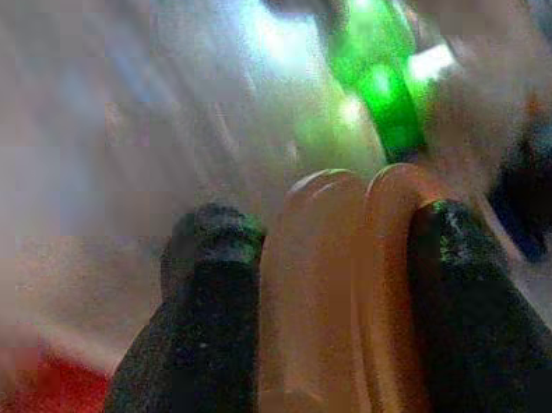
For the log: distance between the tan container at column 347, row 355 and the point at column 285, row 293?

Approximately 13 mm.

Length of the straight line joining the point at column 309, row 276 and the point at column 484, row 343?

Approximately 26 mm.

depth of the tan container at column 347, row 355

Approximately 69 mm.

